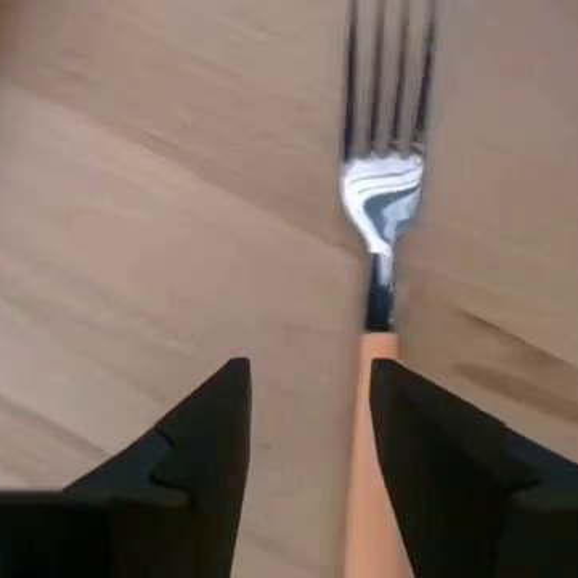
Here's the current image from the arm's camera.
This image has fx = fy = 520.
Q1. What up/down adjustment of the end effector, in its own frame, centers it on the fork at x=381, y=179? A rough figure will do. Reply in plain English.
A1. Looking through the wrist camera, the vertical separation between the gripper's forward line and the fork at x=381, y=179 is 3cm up.

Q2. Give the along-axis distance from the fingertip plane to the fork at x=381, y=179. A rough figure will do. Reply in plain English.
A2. The gripper's remaining advance to be level with the fork at x=381, y=179 is 5cm.

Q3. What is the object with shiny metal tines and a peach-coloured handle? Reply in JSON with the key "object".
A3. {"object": "fork"}

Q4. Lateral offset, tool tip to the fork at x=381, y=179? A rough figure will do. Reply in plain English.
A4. The arm's lateral step to align the jaws with the fork at x=381, y=179 is 2cm to the right.

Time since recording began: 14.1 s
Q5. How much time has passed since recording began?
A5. 14.1 seconds

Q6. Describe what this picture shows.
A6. A metal fork with an orange handle lies on a light wooden surface, with the dark jaws of a gripper at the bottom of the view.

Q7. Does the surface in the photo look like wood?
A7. Yes, it has a light wood grain.

